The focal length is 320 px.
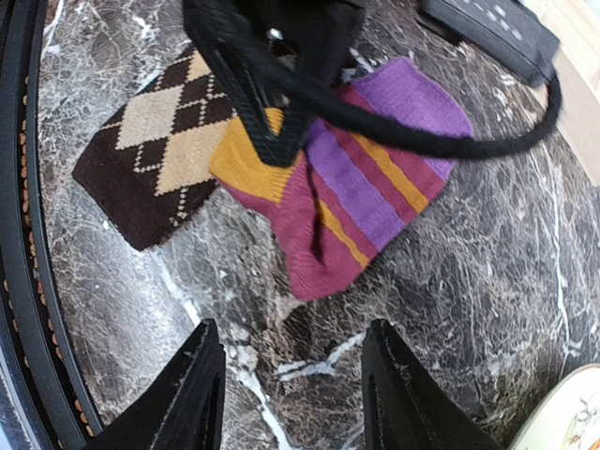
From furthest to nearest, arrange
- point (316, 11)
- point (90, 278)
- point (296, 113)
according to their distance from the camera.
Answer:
point (90, 278) → point (296, 113) → point (316, 11)

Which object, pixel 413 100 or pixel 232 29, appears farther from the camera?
pixel 413 100

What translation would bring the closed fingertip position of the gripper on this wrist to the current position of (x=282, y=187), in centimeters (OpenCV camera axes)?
(-0.5, -4.8, 7.0)

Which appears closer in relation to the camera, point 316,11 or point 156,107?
point 316,11

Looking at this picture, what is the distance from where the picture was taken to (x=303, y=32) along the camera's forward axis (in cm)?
9.7

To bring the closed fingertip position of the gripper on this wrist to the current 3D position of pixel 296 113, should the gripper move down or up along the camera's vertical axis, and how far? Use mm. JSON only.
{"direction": "up", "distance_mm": 76}

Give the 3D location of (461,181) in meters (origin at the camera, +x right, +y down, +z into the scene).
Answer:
(0.110, -0.029, 0.186)

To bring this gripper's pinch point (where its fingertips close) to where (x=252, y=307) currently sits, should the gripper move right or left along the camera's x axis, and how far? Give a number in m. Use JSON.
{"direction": "left", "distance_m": 0.021}

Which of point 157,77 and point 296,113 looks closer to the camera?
point 296,113

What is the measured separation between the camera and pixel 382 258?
173mm

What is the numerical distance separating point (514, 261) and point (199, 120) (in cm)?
22.1

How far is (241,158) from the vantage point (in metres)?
0.153

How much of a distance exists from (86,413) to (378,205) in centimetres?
20.5

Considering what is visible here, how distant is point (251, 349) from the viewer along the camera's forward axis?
158 mm

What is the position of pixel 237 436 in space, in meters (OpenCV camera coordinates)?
(-0.029, 0.116, 0.150)

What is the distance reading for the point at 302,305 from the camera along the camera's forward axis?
16.4 cm

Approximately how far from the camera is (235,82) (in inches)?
4.91

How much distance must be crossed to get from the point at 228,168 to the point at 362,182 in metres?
0.068

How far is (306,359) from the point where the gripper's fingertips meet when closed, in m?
0.090

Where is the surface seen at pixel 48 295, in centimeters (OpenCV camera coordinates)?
(-14.0, 4.0, 14.6)

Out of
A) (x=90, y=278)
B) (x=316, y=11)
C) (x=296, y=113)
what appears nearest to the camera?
(x=316, y=11)

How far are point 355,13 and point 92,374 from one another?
21.3cm

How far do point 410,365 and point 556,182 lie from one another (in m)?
0.249

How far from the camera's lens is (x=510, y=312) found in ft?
0.589

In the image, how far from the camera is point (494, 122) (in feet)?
0.647

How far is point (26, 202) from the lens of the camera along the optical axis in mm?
153

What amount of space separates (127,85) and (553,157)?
12.77 inches
